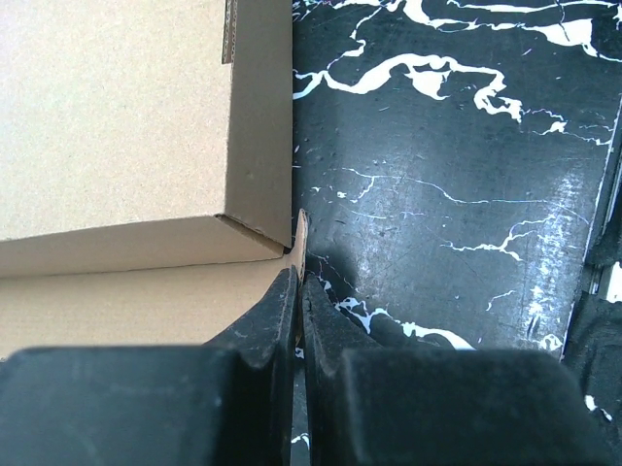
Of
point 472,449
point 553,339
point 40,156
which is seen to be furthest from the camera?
point 40,156

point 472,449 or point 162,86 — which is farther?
point 162,86

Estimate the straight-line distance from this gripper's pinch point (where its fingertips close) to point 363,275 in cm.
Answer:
3.7

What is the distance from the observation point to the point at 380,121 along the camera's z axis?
18.8cm

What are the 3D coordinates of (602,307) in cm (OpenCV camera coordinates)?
(11.3, 2.7, 14.2)

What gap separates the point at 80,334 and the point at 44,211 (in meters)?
0.081

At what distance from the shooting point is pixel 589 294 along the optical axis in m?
0.145

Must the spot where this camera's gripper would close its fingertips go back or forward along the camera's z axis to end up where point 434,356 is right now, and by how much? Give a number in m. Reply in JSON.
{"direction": "back", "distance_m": 0.116}

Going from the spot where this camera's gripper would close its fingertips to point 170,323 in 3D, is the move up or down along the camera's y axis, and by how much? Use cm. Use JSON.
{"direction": "down", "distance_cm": 2.5}

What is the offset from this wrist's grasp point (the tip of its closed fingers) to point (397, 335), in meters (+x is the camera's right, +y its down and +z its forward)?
(0.042, 0.024, 0.013)

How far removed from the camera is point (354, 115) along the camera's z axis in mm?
193

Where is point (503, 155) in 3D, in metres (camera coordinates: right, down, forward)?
(0.087, -0.035, 0.165)

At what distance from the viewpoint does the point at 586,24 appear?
16.7 centimetres

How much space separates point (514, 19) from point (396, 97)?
6.4 centimetres

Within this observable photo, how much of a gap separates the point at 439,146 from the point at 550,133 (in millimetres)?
45

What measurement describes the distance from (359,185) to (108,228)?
11.1cm

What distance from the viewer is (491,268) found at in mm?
157

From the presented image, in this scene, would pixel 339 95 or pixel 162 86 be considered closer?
pixel 162 86

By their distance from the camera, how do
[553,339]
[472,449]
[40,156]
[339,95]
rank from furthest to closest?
[339,95]
[40,156]
[553,339]
[472,449]

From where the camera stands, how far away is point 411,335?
0.161 metres

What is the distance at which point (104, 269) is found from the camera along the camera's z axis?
0.205 meters

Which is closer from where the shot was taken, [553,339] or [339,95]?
[553,339]

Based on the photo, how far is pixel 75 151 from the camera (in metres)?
0.160

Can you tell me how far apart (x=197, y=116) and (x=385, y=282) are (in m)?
0.104

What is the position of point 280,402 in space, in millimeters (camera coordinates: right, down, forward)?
(-4, 29, 65)

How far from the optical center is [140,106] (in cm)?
15.4

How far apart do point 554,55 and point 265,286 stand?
16.8 cm
